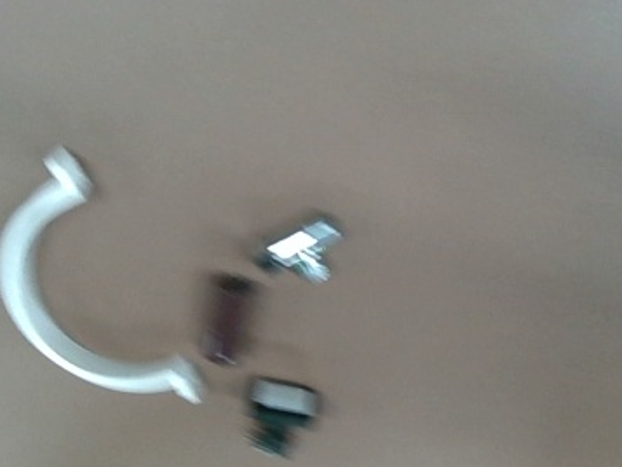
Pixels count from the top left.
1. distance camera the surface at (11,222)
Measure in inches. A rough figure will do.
~19 inches
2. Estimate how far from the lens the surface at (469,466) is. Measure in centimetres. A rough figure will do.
~55 centimetres
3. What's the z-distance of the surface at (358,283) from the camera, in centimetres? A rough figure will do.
~50 centimetres
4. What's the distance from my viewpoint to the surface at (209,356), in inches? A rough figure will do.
~19 inches
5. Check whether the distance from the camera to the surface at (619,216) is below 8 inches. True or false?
false
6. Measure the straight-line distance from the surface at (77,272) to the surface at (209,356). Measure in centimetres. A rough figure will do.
~11 centimetres
